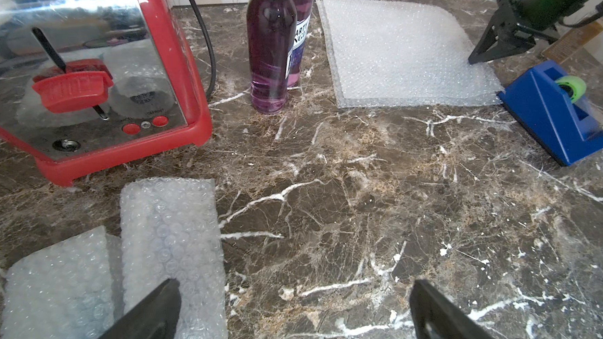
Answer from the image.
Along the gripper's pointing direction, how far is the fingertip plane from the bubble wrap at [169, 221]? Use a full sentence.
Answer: Depth-wise, along the approach, the bubble wrap at [169, 221] lies in front of the fingers by 0.093 meters.
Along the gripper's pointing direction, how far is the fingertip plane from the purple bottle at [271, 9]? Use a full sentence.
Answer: Depth-wise, along the approach, the purple bottle at [271, 9] lies in front of the fingers by 0.198 meters.
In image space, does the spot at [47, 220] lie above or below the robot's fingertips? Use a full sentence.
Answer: The spot at [47, 220] appears above the robot's fingertips in the shot.
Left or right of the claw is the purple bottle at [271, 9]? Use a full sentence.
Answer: For alignment with the purple bottle at [271, 9], the direction of travel is left.
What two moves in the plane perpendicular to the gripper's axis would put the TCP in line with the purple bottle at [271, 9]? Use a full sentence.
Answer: To center the purple bottle at [271, 9] on the tool axis, the gripper moves 0.022 meters left and 0.111 meters up.
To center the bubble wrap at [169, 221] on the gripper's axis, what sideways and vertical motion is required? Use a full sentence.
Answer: The in-plane displacement from the gripper axis to the bubble wrap at [169, 221] amounts to 0.109 meters left and 0.044 meters down.
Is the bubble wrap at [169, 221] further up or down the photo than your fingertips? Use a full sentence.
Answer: In the photo, the bubble wrap at [169, 221] appears further up.
